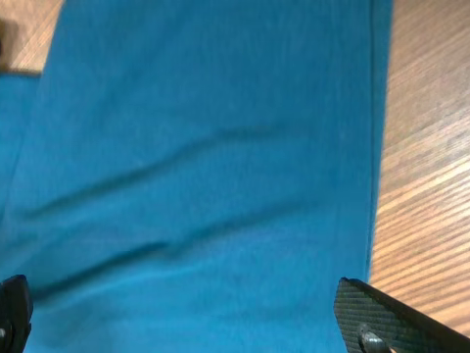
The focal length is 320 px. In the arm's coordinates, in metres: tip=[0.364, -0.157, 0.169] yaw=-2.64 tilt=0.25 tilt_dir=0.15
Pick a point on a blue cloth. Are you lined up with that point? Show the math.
Blue cloth: at (169, 190)
Where the gripper would land: (242, 146)
Error right in the picture ≈ -0.063 m
Error up in the picture ≈ -0.045 m
Picture right, in the arm's axes = (cos(yaw), sin(yaw)) = (cos(-2.64), sin(-2.64)) = (-0.877, -0.481)
Picture up, in the arm's axes = (-sin(yaw), cos(yaw)) = (0.481, -0.877)
Move = error right × picture right + error up × picture up = -0.063 × (-0.877, -0.481) + (-0.045) × (0.481, -0.877) = (0.034, 0.070) m
Goal = tip + move = (0.364, -0.157) + (0.034, 0.070) = (0.398, -0.087) m
Distance to move = √(0.034² + 0.070²) = 0.078 m
Lined up (within 0.02 m)? 0.078 ≥ 0.02, so no
